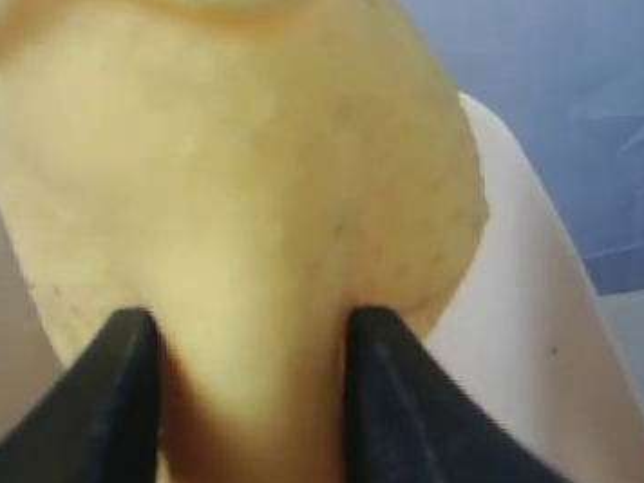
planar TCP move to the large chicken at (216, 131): Left by 0.4 centimeters, up by 3.8 centimeters
